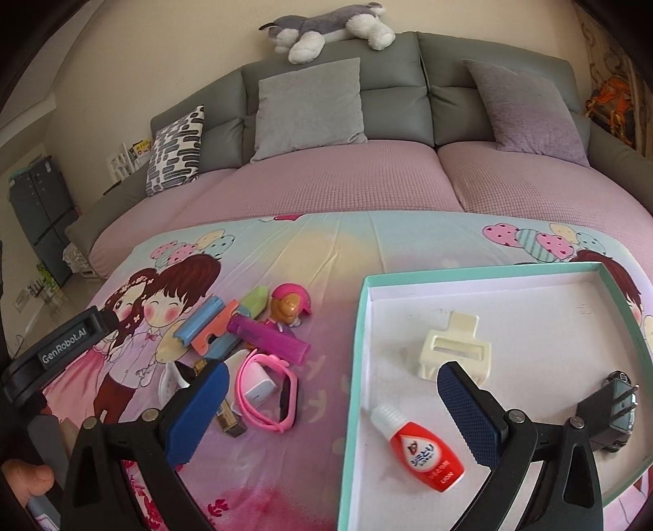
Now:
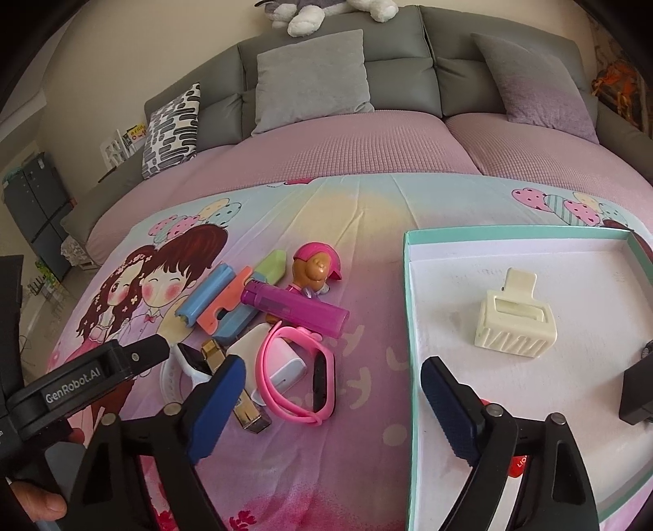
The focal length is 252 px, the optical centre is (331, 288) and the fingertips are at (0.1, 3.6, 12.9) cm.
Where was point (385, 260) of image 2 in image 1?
[350, 299]
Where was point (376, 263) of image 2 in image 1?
[342, 301]
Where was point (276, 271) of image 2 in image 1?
[258, 305]
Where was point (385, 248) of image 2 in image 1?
[351, 288]
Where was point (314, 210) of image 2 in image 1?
[296, 249]
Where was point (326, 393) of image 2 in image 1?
[288, 409]
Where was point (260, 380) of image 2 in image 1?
[237, 395]
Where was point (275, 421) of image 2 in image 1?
[249, 428]
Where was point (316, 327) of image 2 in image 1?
[284, 355]
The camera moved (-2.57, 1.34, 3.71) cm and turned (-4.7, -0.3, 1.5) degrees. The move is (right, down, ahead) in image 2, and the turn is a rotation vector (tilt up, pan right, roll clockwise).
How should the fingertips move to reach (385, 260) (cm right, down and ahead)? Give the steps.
Same point in image 1: (350, 299)
Lens distortion: small
Corrected for the turn = (350, 299) rotated by (4.7, 0.3, -1.5) degrees = (351, 278)
Shift in x = 351 - 385 = -34 px
Pixels from centre = 351 - 331 = 20 px
Depth = (focal length * move right - pixels from centre * move ahead) / shift = (252 * (-2.57) - 20 * 3.71) / (-34) = (-647.64 - 74.2) / (-34) = -721.84 / (-34) = 21.2 cm
Right of the camera: about 4.7 cm
Down from the camera: about -2.4 cm
From the fingertips = (right, down, depth) - fingertips = (4.7, -2.4, 21.2) - (0.1, 3.6, 12.9) = (4.6, -6.0, 8.3) cm
Between the fingers? no
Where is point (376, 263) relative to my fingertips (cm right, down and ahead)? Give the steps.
Same point in image 1: (342, 301)
Lens distortion: small
Corrected for the turn = (342, 301) rotated by (4.7, 0.3, -1.5) degrees = (343, 280)
Shift in x = 343 - 376 = -33 px
Pixels from centre = 343 - 331 = 12 px
Depth = (focal length * move right - pixels from centre * move ahead) / shift = (252 * (-2.57) - 12 * 3.71) / (-33) = (-647.64 - 44.52) / (-33) = -692.16 / (-33) = 21.0 cm
Right of the camera = (x - centre x) * depth / focal length = (376 - 331) * 21.0 / 252 = 3.8 cm
Down from the camera = (y - centre y) * depth / focal length = (263 - 288) * 21.0 / 252 = -2.1 cm
From the fingertips = (right, down, depth) - fingertips = (3.8, -2.1, 21.0) - (0.1, 3.6, 12.9) = (3.7, -5.7, 8.1) cm
Between the fingers? no
